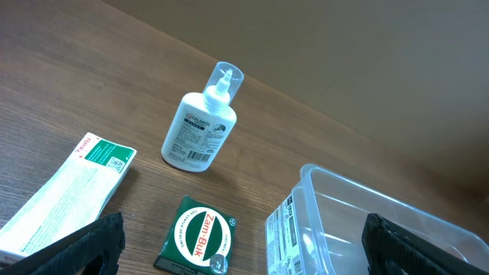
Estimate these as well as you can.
Looking at the image, the container seen at <331, 202> is positioned relative to the small white bottle seen at <204, 121> in this vertical direction: down.
If the container seen at <331, 202> were picked up and set down at the green packet seen at <201, 233>, it would have traveled across the image to the left.
To reach the small white bottle seen at <204, 121>, the container seen at <331, 202> would have to move horizontally in the image, toward the left.
Toward the small white bottle seen at <204, 121>, the green packet seen at <201, 233> must move in the image in this vertical direction: up.
